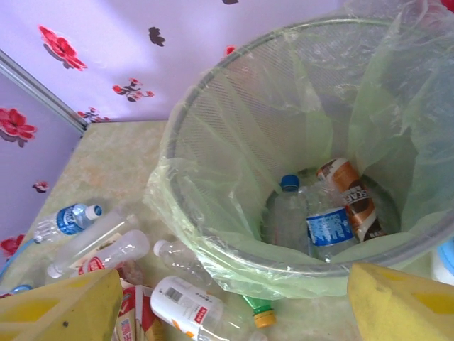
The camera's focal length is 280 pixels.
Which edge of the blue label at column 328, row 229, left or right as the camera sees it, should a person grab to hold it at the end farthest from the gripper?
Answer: right
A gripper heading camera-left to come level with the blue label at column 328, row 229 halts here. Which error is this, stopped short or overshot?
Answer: overshot
